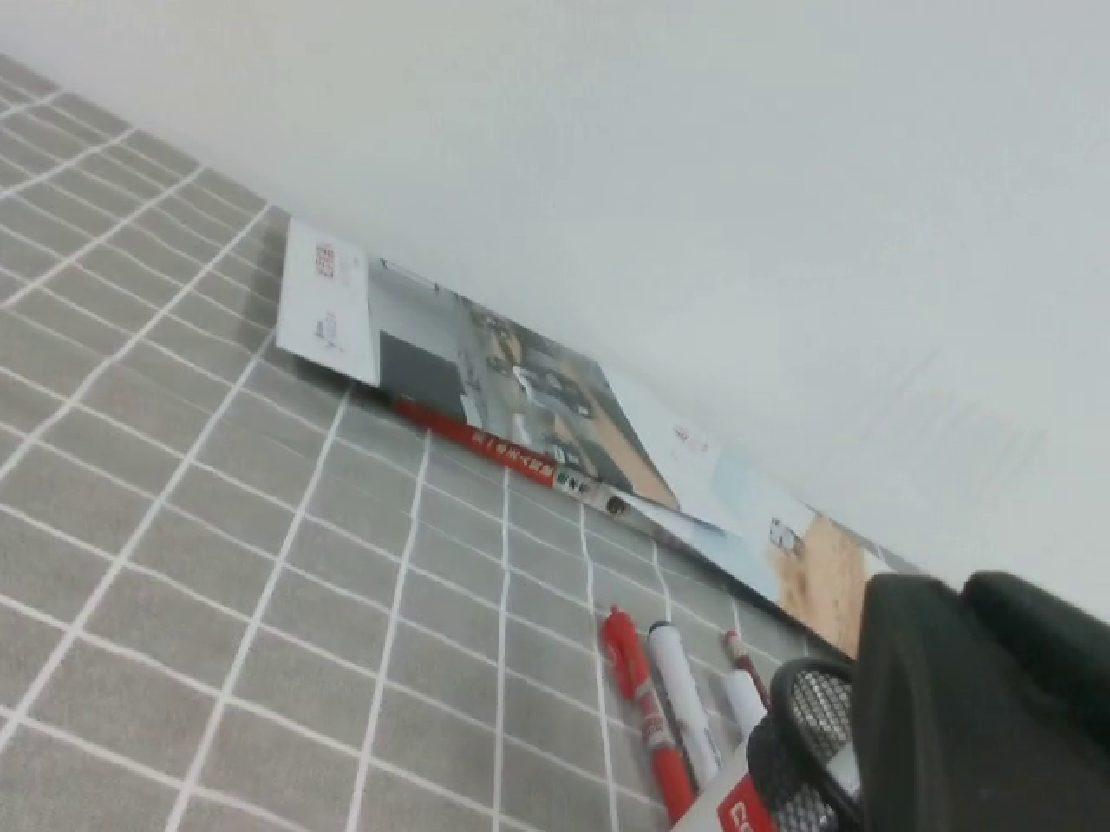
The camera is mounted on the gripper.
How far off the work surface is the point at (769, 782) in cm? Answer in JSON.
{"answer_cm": 8.3}

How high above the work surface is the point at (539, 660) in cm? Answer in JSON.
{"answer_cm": 0.0}

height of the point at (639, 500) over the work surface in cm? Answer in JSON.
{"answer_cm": 1.9}

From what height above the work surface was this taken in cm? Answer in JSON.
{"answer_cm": 22.8}

